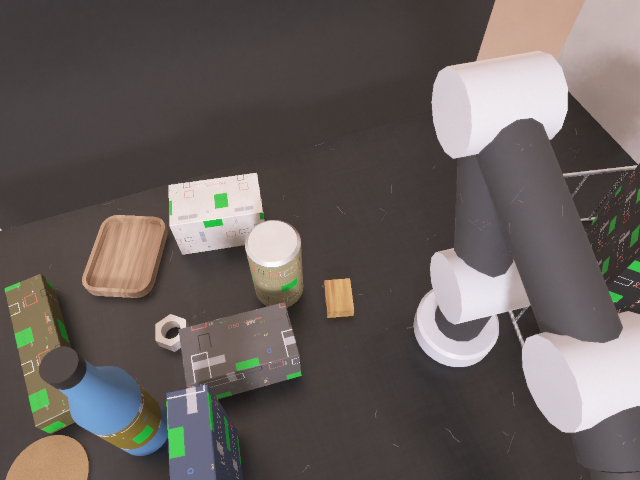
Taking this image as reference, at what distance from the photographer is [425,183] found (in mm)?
788

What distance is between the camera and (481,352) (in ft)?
1.978

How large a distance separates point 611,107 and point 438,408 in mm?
590

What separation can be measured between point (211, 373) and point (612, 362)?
38.3cm

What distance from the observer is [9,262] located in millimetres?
709

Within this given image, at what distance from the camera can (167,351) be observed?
638 millimetres

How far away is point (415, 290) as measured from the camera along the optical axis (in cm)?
68.6

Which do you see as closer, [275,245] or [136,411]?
[136,411]

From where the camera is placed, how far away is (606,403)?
0.368m

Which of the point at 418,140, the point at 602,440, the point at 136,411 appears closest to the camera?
the point at 602,440

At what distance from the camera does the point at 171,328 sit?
0.655 meters

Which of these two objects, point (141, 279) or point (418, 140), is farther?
point (418, 140)

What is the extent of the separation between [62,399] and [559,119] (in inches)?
23.15

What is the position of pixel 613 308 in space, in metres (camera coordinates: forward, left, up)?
(0.392, -0.232, -0.054)

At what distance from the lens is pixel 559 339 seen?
1.275 ft

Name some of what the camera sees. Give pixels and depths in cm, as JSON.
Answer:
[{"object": "box", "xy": [34, 342], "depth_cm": 60.2}, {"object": "block", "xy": [338, 298], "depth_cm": 65.9}]

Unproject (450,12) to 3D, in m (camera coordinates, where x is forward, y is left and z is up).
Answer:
(1.030, -0.270, 0.472)

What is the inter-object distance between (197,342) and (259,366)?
0.077 metres
